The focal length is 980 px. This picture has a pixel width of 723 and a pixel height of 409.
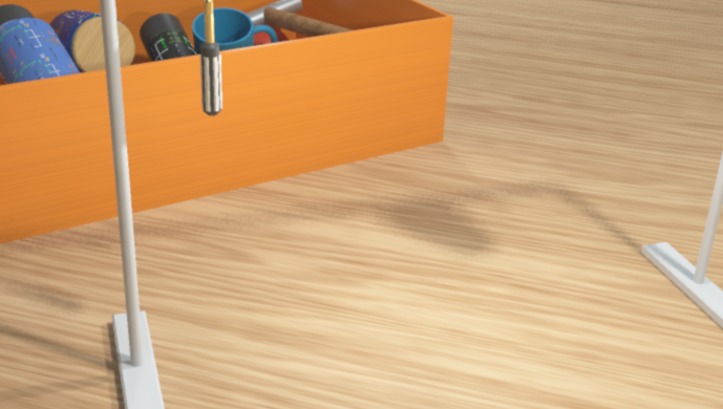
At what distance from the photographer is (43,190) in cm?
102.4

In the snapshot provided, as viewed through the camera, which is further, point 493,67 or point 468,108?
point 493,67

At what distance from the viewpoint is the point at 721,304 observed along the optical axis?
3.127 ft

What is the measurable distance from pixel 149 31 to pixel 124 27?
80 millimetres

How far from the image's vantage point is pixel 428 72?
124.0cm

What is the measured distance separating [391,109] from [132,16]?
439 mm

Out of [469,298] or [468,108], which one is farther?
[468,108]

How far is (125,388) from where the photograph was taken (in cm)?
80.5

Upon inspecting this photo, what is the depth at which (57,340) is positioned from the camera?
2.885ft

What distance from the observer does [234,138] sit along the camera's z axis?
1125mm

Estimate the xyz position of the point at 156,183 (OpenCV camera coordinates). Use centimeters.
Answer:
(-22.8, -2.4, 109.4)

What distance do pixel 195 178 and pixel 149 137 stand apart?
8.0 cm

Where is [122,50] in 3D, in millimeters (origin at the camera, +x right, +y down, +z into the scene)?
(-306, -197, 1255)

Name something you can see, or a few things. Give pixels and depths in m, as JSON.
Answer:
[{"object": "screwdriver", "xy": [210, 67], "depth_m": 0.729}]

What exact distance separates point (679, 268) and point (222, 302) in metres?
0.466

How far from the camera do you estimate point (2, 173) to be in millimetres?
992

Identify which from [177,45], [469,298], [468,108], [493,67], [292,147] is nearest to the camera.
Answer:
[469,298]

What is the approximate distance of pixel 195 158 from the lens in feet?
3.635
